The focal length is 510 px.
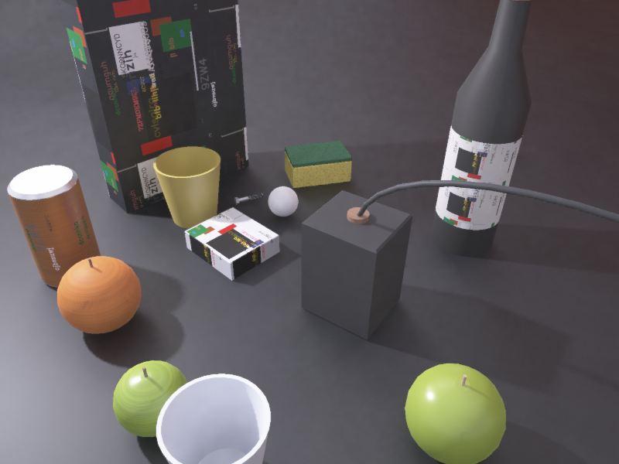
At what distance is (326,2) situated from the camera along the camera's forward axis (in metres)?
1.719

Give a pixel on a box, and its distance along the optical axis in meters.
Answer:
(232, 243), 0.596 meters

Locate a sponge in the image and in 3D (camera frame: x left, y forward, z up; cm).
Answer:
[317, 164], at (-1.2, 73.1, 9.6)

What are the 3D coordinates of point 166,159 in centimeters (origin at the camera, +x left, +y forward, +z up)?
(18.3, 65.8, 9.3)

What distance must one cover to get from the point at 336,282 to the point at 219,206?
27.2 cm

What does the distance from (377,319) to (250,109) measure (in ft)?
1.946

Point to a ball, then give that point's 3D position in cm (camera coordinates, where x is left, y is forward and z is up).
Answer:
(283,201), at (3.3, 66.1, 3.9)

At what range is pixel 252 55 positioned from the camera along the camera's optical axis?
1.250 metres

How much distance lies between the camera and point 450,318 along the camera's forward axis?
538 mm

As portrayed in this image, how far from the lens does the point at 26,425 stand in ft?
1.415

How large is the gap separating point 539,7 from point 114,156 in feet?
5.241

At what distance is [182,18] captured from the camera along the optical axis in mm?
618

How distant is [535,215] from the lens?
697 mm

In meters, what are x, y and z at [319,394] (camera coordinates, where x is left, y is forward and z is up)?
(-0.009, 0.460, -0.145)

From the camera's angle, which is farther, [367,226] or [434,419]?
[367,226]

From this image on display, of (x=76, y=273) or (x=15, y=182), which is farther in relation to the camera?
(x=15, y=182)

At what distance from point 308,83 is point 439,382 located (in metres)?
0.838

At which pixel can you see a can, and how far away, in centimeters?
(53, 220), 51.5 centimeters

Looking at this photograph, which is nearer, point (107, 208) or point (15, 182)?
point (15, 182)

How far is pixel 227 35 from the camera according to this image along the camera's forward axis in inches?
26.37

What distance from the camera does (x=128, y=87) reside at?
61.0 centimetres
